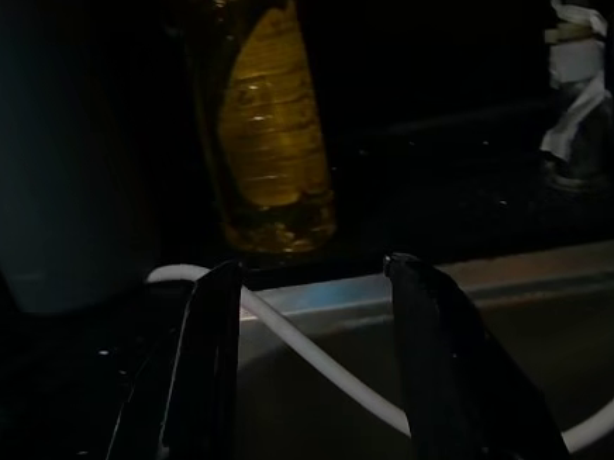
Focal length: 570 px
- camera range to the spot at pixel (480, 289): 13.8 inches.
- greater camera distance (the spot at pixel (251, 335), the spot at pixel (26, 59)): The spot at pixel (251, 335).
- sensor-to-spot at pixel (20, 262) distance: 13.6 inches.
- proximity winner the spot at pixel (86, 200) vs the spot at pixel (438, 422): The spot at pixel (438, 422).
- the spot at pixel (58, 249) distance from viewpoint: 13.4 inches.
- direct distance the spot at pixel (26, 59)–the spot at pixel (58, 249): 4.5 inches.
